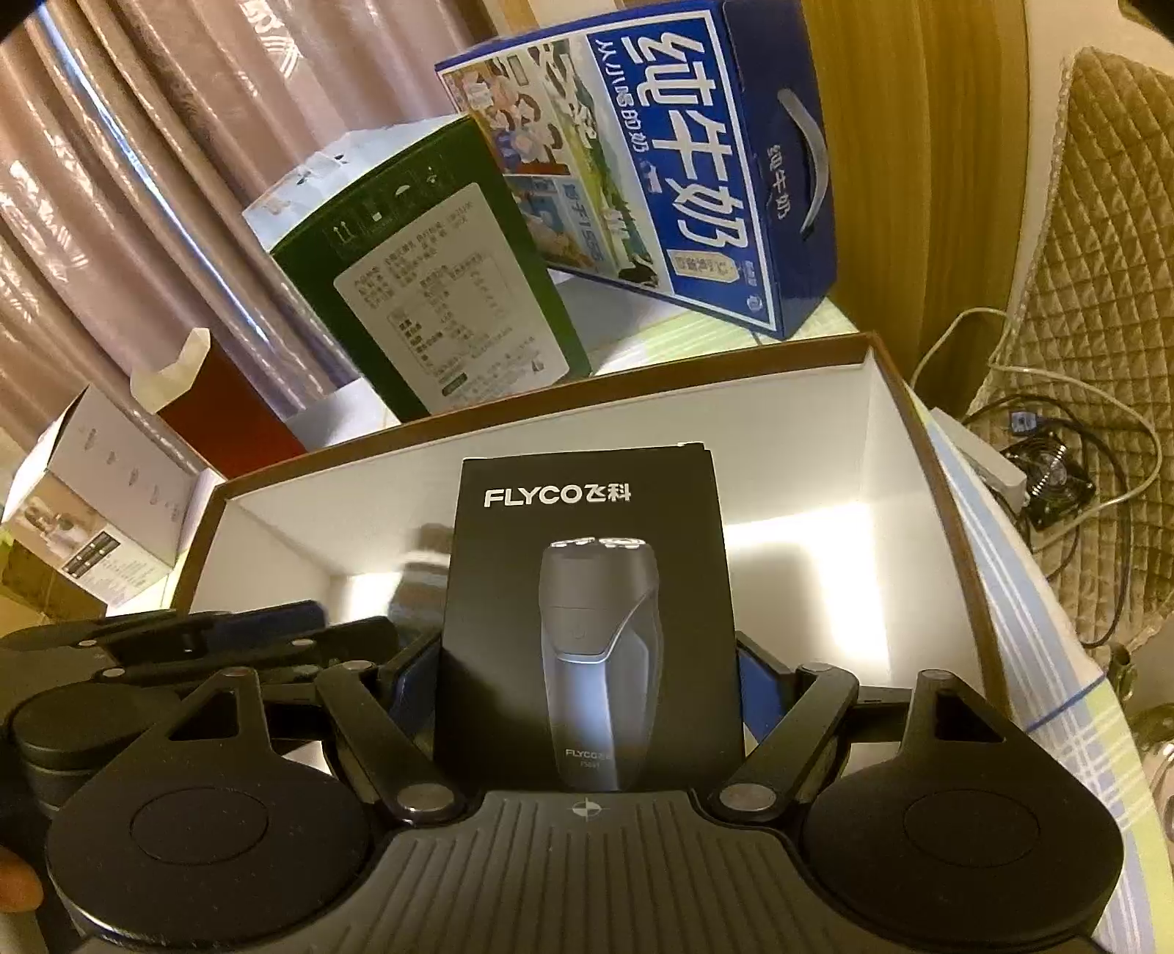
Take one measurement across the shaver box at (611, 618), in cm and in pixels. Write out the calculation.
True span ~ 6.9 cm
Edge pixels: (444, 623), (731, 615)
Apparent span = sqrt((731 - 444)**2 + (623 - 615)**2) = 287 px
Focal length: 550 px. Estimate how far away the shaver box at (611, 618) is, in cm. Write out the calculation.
Distance = focal length * true span / apparent span = 550 * 6.9 / 287 = 13.2 cm
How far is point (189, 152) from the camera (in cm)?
74.2
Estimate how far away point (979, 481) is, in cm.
24.3
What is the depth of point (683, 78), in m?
0.218
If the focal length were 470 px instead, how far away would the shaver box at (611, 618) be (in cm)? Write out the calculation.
Distance = focal length * true span / apparent span = 470 * 6.9 / 287 = 11.3 cm
